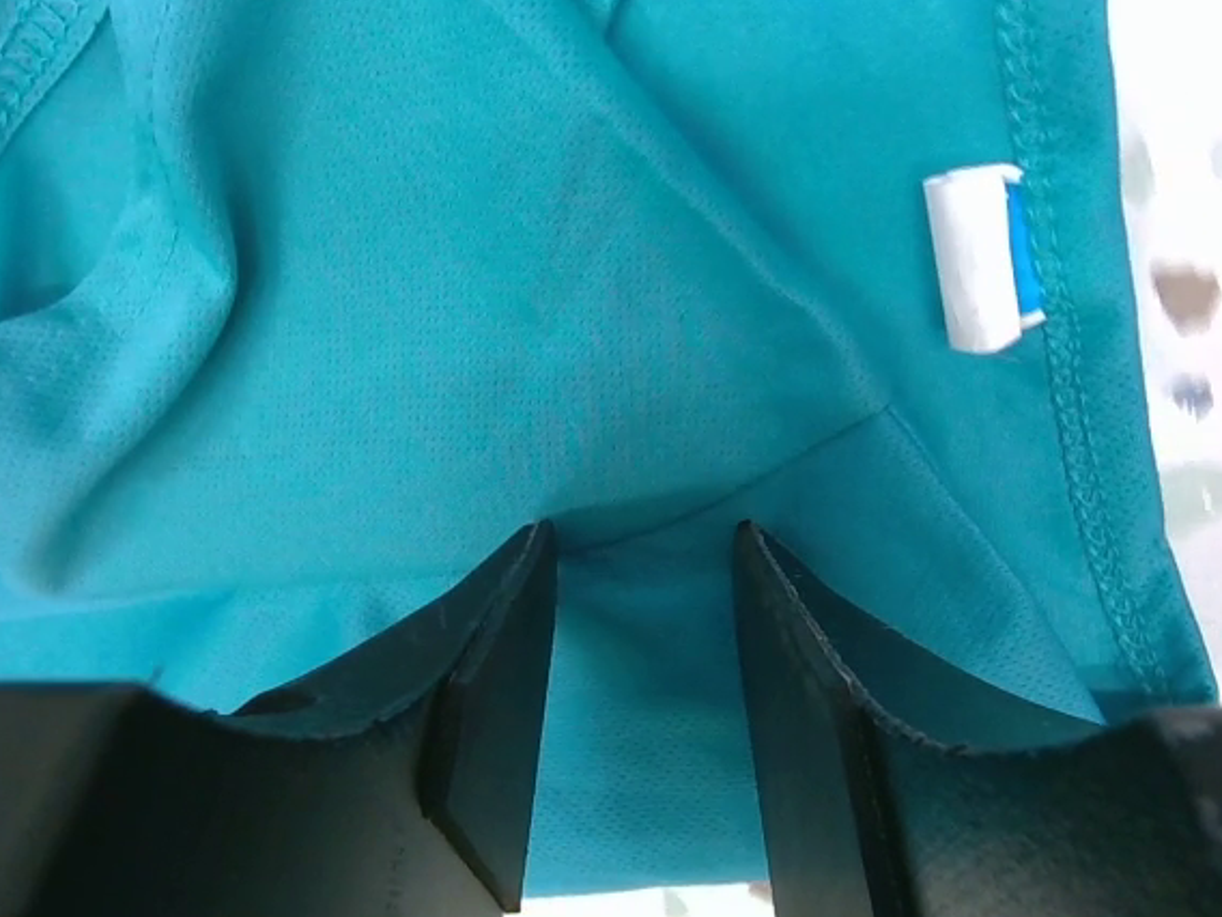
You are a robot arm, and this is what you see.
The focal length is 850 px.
Sanity check: how long is the small white neck label located at (977, 263) really, in centimetres? Digits only.
2.8
Confirm or deny: the small white neck label located at (977, 263) is wider than 2.5 cm. Answer yes or no.
No.
